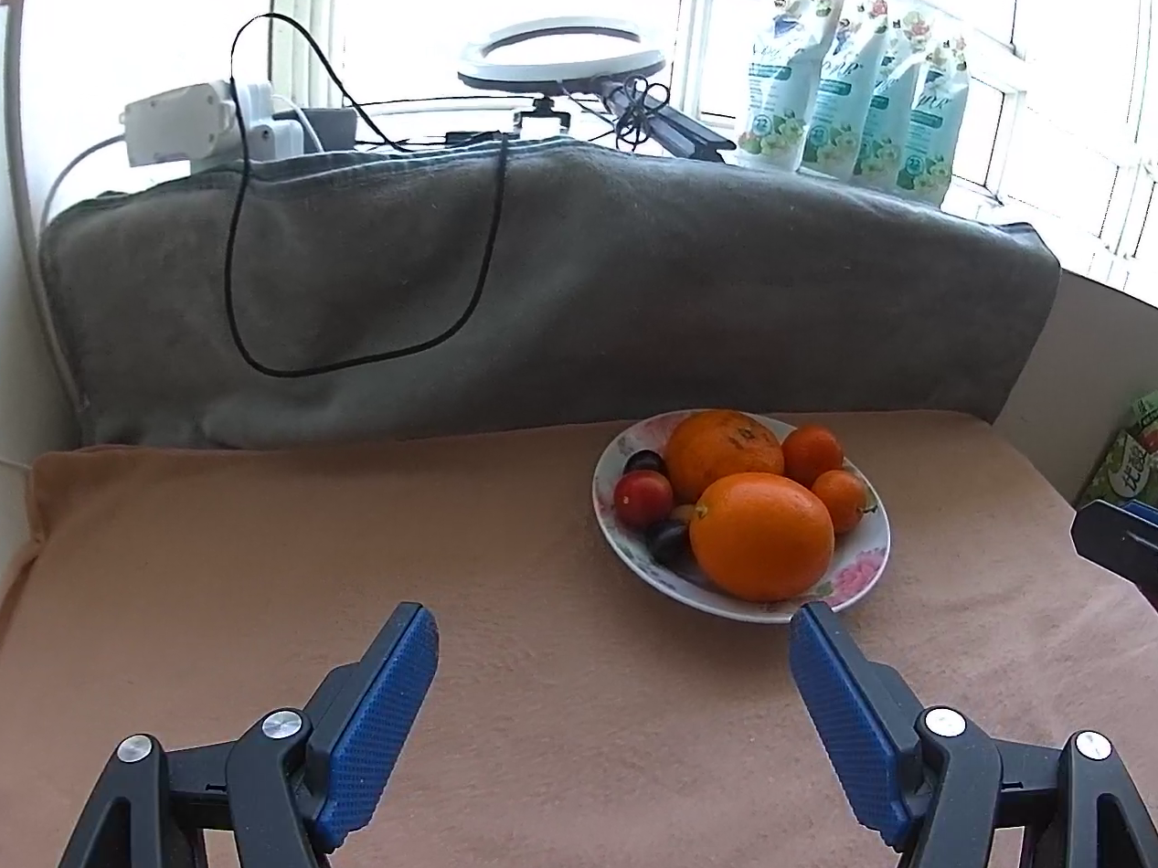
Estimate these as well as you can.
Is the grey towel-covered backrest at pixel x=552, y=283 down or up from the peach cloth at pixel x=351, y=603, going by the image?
up
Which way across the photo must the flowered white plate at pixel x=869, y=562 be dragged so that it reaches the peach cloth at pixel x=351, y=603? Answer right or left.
left
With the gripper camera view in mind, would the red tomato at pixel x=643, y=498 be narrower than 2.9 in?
yes
